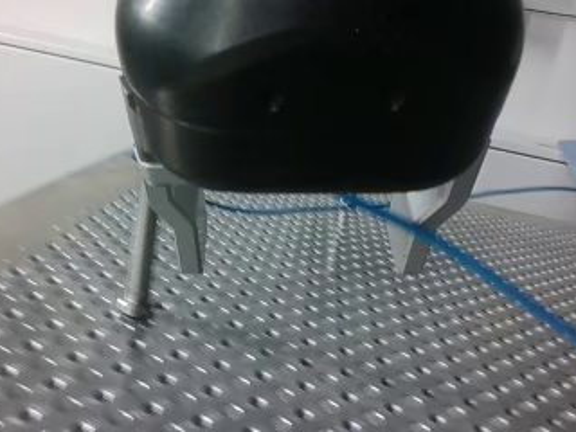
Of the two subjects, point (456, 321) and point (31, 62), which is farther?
point (31, 62)

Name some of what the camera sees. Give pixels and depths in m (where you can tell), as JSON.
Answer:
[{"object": "upright post", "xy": [139, 251], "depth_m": 0.262}, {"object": "blue cable", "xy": [499, 283]}]

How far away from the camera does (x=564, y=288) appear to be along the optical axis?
0.464 m

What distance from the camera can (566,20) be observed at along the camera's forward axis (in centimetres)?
129.3

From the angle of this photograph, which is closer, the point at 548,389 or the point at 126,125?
the point at 548,389

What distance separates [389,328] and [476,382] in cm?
5.6

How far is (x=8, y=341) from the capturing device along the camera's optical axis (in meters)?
0.232

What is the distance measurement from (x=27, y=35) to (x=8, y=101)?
0.152m

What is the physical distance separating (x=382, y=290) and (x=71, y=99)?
3.348ft

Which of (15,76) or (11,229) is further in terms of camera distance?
(15,76)

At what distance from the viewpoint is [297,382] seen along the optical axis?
25.0 cm

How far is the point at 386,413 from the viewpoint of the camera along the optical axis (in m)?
0.243

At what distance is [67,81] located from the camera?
1.177 meters

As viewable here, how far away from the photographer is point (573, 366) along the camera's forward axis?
0.330m

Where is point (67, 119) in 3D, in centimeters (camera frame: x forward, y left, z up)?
(120.2, 49.0, 21.4)

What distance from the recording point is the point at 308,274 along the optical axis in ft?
1.227

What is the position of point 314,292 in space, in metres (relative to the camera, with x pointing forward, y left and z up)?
(0.348, -0.017, -0.049)

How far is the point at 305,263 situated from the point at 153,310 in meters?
0.139
